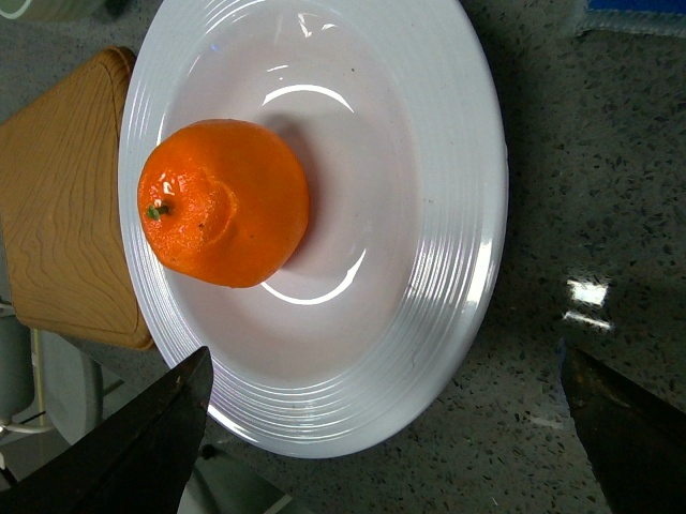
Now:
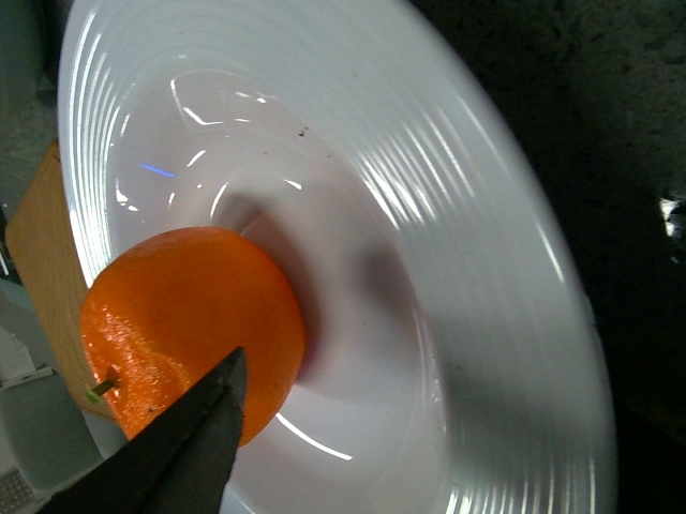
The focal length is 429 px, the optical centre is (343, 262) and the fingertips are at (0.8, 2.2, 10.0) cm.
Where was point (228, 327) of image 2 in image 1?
[269, 185]
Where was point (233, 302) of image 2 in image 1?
[274, 173]
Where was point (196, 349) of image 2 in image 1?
[248, 189]
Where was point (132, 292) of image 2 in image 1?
[209, 142]
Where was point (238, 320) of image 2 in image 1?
[276, 184]
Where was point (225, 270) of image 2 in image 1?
[273, 151]
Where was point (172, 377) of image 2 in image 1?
[225, 204]
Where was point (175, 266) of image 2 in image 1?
[241, 135]
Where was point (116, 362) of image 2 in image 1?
[178, 191]
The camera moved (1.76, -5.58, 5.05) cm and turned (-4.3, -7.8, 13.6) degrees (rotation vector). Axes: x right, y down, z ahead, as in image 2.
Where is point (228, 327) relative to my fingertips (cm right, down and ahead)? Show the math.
In image 1: (269, 185)
Lens distortion: small
With the camera's turn undone = (269, 185) rotated by (4.3, 7.8, -13.6) degrees = (307, 166)
Parallax in y = 166 - 327 = -161 px
Pixels from centre = 166 - 262 = -96 px
Depth = (focal length * move down - pixels from centre * move ahead) / parallax = (429 * (-5.58) - (-96) * 5.05) / (-161) = (-2393.82 - (-484.8)) / (-161) = -1909.02 / (-161) = 11.9 cm
Right of the camera = (x - centre x) * depth / focal length = (228 - 343) * 11.9 / 429 = -3.2 cm
Down from the camera = (y - centre y) * depth / focal length = (327 - 262) * 11.9 / 429 = 1.8 cm
Offset = (right, down, depth) - fingertips = (-3.2, 1.8, 11.9) - (0.8, 2.2, 10.0) = (-4.0, -0.4, 1.9) cm
If I closed now, would that point be between the fingertips? no
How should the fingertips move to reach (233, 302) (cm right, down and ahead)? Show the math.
In image 1: (274, 173)
Lens distortion: small
With the camera's turn undone = (274, 173) rotated by (4.3, 7.8, -13.6) degrees = (309, 153)
Parallax in y = 153 - 302 = -149 px
Pixels from centre = 153 - 262 = -109 px
Depth = (focal length * move down - pixels from centre * move ahead) / parallax = (429 * (-5.58) - (-109) * 5.05) / (-149) = (-2393.82 - (-550.45)) / (-149) = -1843.37 / (-149) = 12.4 cm
Right of the camera = (x - centre x) * depth / focal length = (233 - 343) * 12.4 / 429 = -3.2 cm
Down from the camera = (y - centre y) * depth / focal length = (302 - 262) * 12.4 / 429 = 1.2 cm
Offset = (right, down, depth) - fingertips = (-3.2, 1.2, 12.4) - (0.8, 2.2, 10.0) = (-4.0, -1.0, 2.4) cm
If I closed now, would that point be between the fingertips? no
